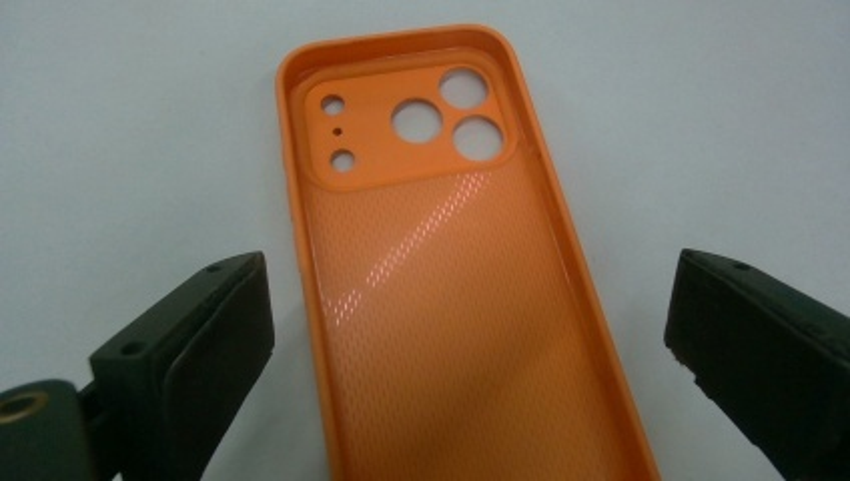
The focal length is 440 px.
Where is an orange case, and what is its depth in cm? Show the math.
Position in the image: (474, 389)
Edges: (302, 289), (578, 246)
Span in the image = √((578 - 302)² + (289 - 246)²) = 279 px
Actual span ≈ 7.8 cm
Distance from the camera = focal length × actual span / span in the image = 440 × 7.8 / 279 = 12.3 cm
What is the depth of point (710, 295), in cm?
7.9
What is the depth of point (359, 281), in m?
0.122
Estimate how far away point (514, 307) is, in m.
0.123
